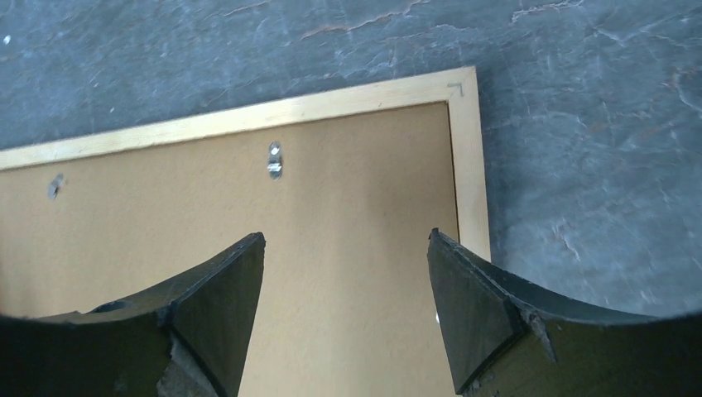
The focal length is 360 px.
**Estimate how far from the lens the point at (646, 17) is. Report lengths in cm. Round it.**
17 cm

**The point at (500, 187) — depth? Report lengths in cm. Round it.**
20 cm

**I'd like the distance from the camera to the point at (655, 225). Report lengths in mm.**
177 mm

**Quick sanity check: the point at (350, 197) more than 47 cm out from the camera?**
No

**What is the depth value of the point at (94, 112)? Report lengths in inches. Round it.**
11 in

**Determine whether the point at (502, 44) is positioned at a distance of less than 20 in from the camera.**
Yes

